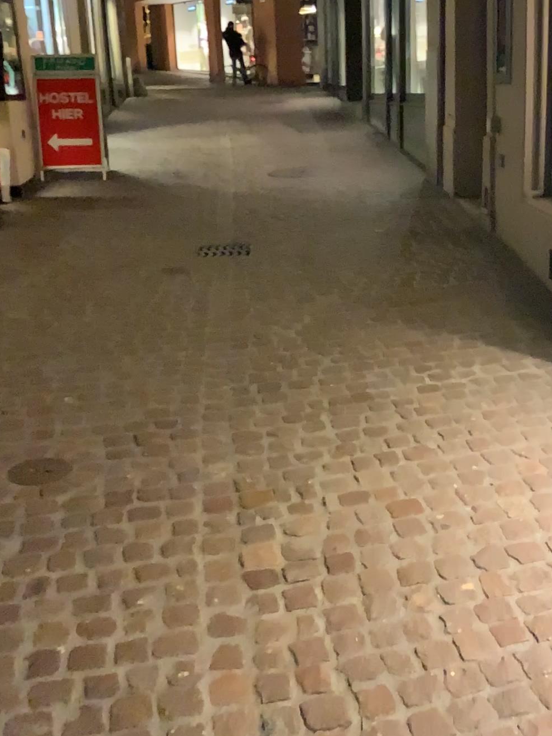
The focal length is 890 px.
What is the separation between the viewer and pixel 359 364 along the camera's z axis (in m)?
3.80

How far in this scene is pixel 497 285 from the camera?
15.4ft

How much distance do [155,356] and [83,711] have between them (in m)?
2.26

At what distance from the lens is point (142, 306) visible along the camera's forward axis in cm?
477

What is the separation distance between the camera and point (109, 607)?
230 centimetres

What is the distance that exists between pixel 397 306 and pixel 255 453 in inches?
66.3

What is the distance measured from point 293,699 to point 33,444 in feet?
5.30

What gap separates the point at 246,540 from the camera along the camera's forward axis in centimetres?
258

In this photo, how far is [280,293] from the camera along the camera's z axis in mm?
4865

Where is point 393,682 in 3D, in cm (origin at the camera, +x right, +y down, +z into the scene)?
(26, 70, 198)

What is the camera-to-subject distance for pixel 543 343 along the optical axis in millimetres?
3837

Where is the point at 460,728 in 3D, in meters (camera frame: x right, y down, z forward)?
(0.38, 0.74, 1.83)

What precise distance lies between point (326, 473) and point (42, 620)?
104 cm

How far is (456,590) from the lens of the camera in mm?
2264

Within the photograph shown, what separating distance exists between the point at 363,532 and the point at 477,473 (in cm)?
48

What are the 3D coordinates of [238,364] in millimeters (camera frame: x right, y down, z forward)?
(-163, -14, 3910)

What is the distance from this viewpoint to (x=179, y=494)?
2.85 meters
